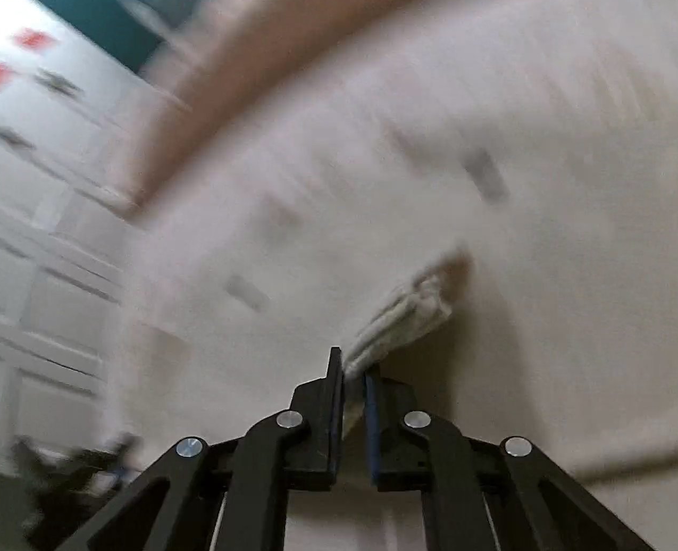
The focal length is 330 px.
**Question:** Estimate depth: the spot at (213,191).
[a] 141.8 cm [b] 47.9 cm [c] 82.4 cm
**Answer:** [b]

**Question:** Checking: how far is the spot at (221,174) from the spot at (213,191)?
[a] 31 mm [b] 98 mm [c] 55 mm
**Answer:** [a]

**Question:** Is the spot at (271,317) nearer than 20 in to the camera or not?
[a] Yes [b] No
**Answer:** [a]

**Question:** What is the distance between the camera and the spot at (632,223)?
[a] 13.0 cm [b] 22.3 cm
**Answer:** [a]

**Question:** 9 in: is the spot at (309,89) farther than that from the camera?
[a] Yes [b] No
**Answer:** [a]

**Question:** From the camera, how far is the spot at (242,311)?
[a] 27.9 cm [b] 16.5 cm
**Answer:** [a]

